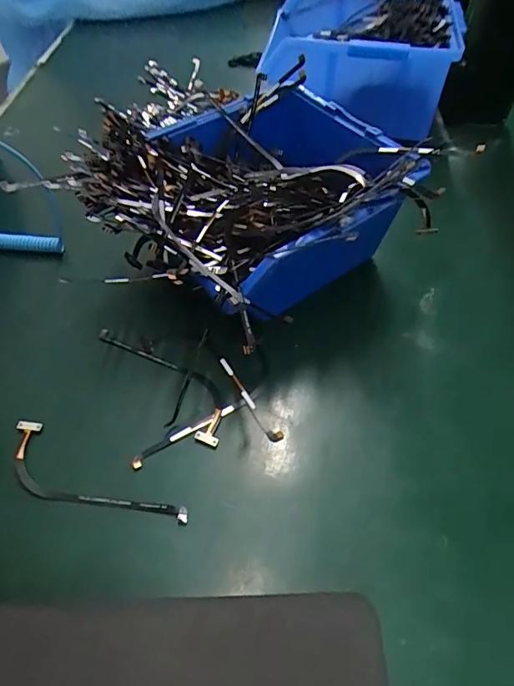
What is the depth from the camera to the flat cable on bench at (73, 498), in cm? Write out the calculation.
Opposite edges: (16, 424), (187, 523)
True size across the line of sight ≈ 8.3 cm
Size in pixels = √((187 - 16)² + (523 - 424)²) = 198 px
Focal length ≈ 480 px
Depth = focal length · true size / size in pixels = 480 · 8.3 / 198 = 20.1 cm
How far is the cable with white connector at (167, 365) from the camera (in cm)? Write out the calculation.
Opposite edges: (103, 329), (217, 444)
True size across the line of sight ≈ 7.9 cm
Size in pixels = √((217 - 103)² + (444 - 329)²) = 162 px
Depth = focal length · true size / size in pixels = 480 · 7.9 / 162 = 23.4 cm
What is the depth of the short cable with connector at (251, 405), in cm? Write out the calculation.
Opposite edges: (218, 360), (281, 441)
True size across the line of sight ≈ 4.8 cm
Size in pixels = √((281 - 218)² + (441 - 360)²) = 103 px
Depth = focal length · true size / size in pixels = 480 · 4.8 / 103 = 22.4 cm
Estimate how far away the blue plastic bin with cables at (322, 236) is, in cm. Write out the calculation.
Opposite edges: (237, 281), (429, 169)
True size across the line of sight ≈ 11.5 cm
Size in pixels = √((429 - 237)² + (281 - 169)²) = 222 px
Depth = focal length · true size / size in pixels = 480 · 11.5 / 222 = 24.9 cm
